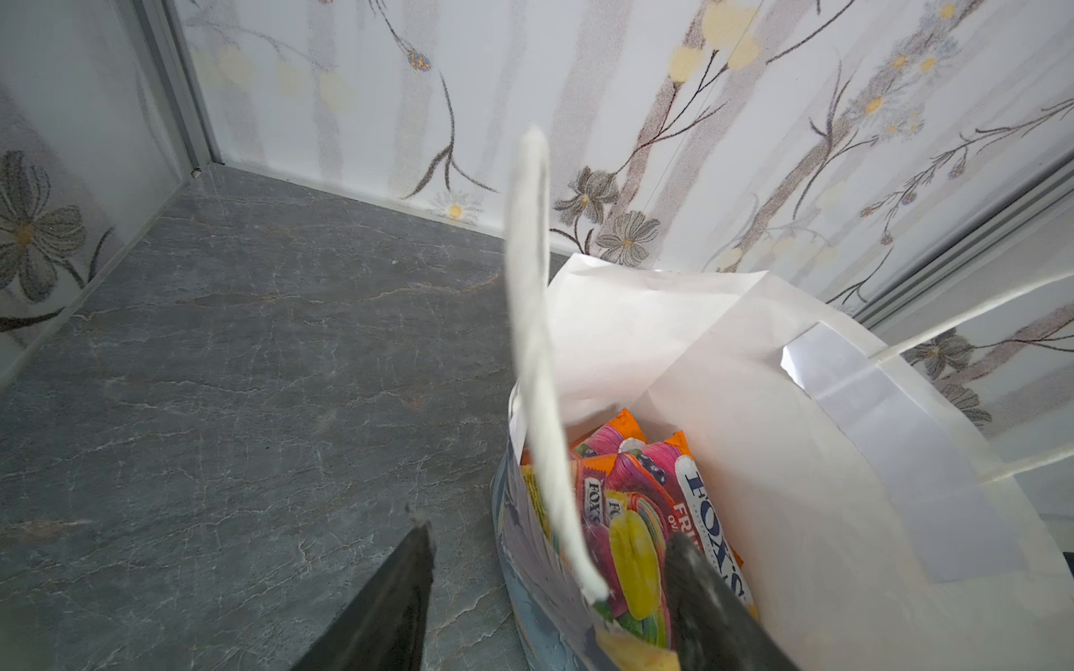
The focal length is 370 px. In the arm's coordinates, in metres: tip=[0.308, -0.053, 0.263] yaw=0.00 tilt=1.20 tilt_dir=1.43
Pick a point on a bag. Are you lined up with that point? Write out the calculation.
Bag: at (904, 567)
Where the gripper would land if it went straight down: (422, 633)
Offset right in the image ≈ 0.208 m
Offset up in the image ≈ 0.015 m
Image right, in the arm's axes = (cos(yaw), sin(yaw)) = (cos(0.00), sin(0.00)) = (1.000, 0.000)
Image up, in the arm's axes = (-sin(yaw), cos(yaw)) = (0.000, 1.000)
Move = offset right × image right + offset up × image up = 0.208 × (1.000, 0.000) + 0.015 × (0.000, 1.000) = (0.208, 0.015) m
Target = tip + move = (0.308, -0.053) + (0.208, 0.015) = (0.516, -0.038) m
Distance to move = √(0.208² + 0.015²) = 0.209 m
Lined up (within 0.02 m)? 0.209 ≥ 0.02, so no
